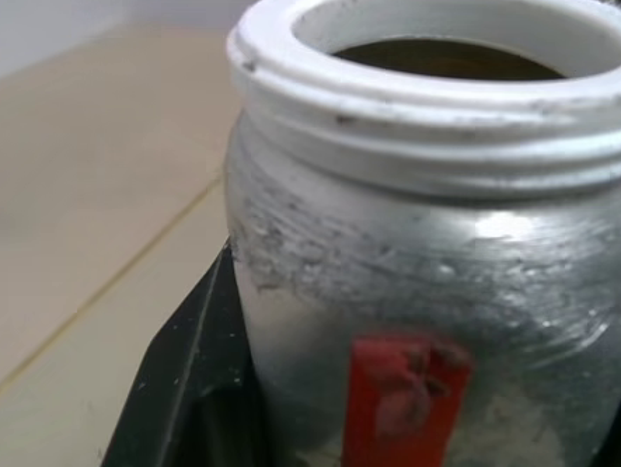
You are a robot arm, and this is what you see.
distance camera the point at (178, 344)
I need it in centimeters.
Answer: 6.6 cm
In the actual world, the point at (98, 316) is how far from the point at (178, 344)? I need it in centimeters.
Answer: 30.0 cm
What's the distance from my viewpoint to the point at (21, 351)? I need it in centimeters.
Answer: 32.4 cm
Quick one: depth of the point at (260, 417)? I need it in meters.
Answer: 0.065 m
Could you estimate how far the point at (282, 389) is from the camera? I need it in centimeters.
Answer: 6.2 cm
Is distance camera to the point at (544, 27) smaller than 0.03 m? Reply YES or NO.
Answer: NO
